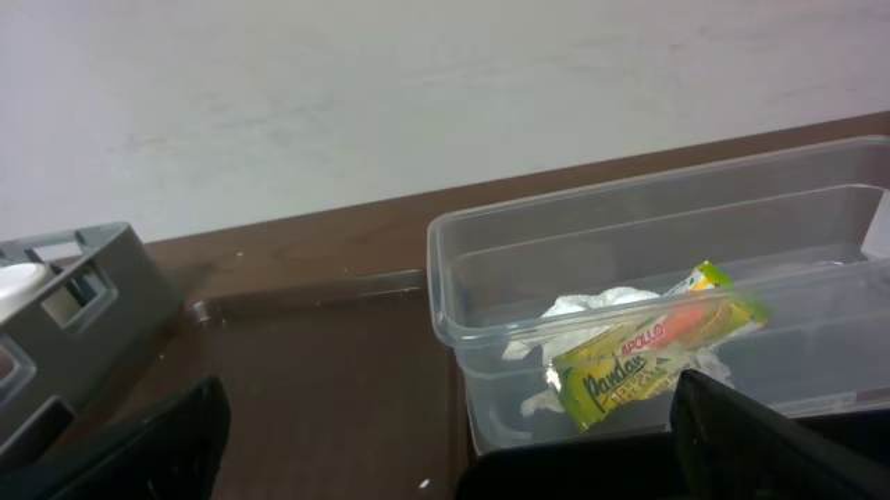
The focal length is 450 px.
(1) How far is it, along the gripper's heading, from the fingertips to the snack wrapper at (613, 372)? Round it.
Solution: 0.14m along the approach axis.
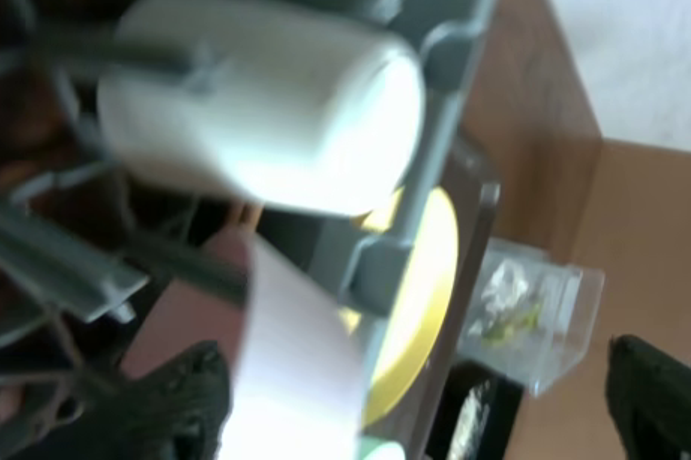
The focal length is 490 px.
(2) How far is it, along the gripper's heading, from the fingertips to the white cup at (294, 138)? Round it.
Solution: 0.06m along the approach axis.
